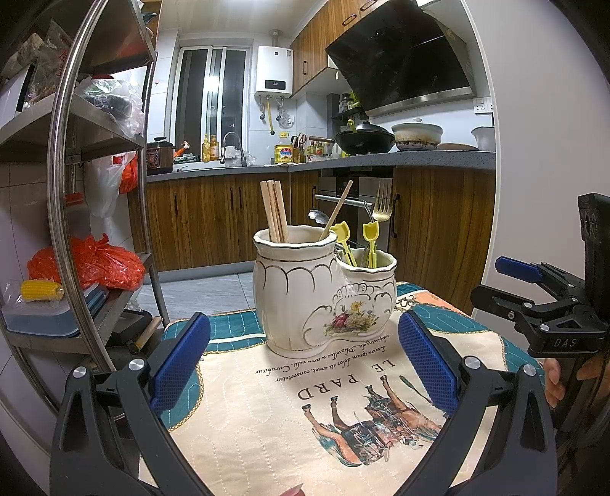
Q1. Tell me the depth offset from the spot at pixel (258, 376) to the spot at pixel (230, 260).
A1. 1474 mm

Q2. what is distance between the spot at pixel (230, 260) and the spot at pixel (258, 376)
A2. 1555 mm

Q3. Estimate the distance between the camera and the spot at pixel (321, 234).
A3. 248 mm

